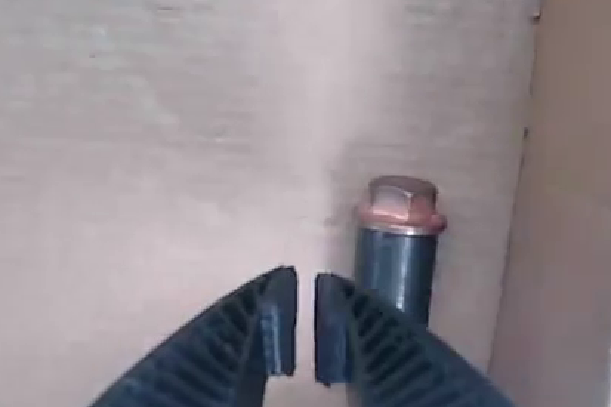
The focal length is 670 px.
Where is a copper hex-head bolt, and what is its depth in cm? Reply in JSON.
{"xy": [400, 203], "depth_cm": 15.1}
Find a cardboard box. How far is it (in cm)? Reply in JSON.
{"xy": [187, 25], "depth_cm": 15.6}
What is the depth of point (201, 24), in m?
0.156
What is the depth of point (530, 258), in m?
0.141
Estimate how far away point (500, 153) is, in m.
0.155
